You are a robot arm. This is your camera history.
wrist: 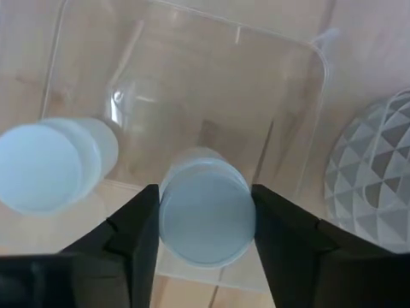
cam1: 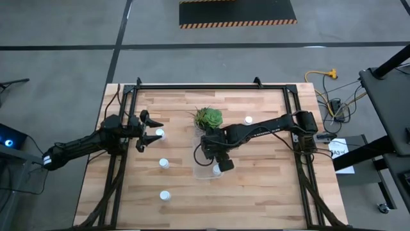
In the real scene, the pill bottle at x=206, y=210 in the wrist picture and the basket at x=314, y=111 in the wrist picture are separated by 12.9 cm, point to point.
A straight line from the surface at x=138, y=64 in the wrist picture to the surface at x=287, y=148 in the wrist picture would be 11.5 cm long.
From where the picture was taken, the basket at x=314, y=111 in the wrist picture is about 19.5 cm away.
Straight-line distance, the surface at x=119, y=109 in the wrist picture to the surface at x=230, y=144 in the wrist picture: 7.8 cm.
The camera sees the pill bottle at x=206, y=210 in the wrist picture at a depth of 10.1 cm.
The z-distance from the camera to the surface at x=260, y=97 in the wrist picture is 18.9 cm.
